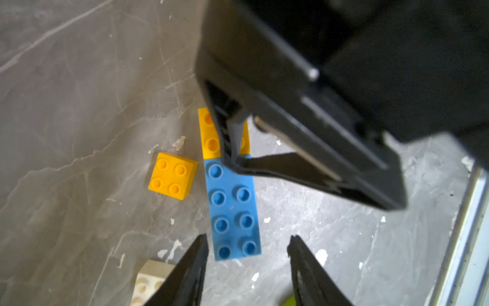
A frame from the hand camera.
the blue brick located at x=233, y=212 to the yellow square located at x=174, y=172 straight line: 69 millimetres
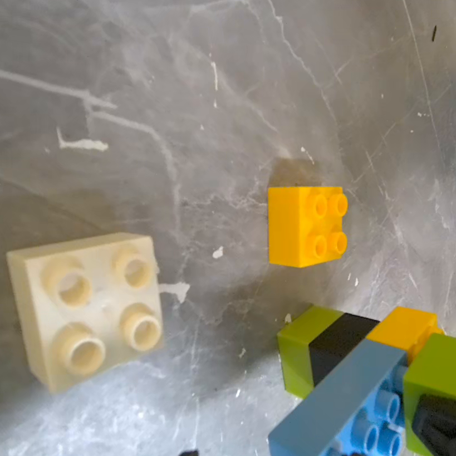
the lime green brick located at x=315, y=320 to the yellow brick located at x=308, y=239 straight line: 46 millimetres
